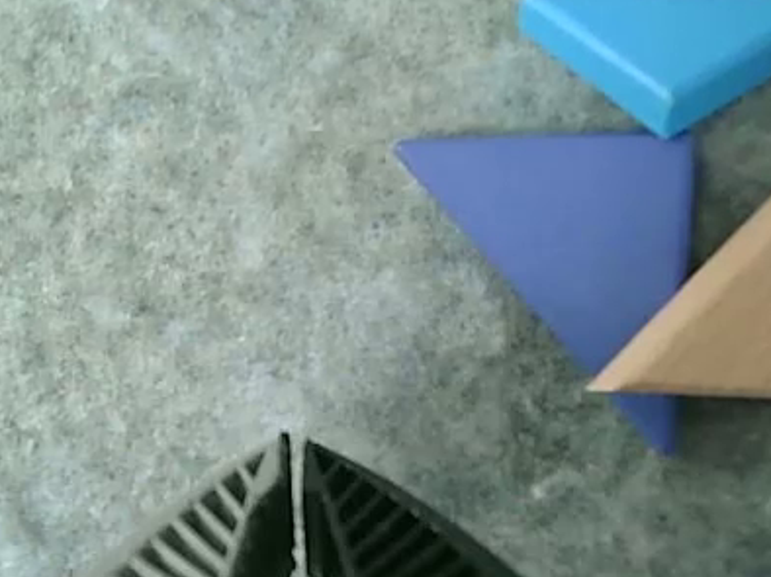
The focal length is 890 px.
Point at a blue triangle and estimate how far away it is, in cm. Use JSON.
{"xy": [580, 218], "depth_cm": 12.7}
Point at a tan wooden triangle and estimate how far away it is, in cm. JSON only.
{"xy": [746, 329], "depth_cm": 11.5}
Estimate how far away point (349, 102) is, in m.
0.142
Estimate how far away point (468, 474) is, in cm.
13.3
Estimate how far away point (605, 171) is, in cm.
12.6
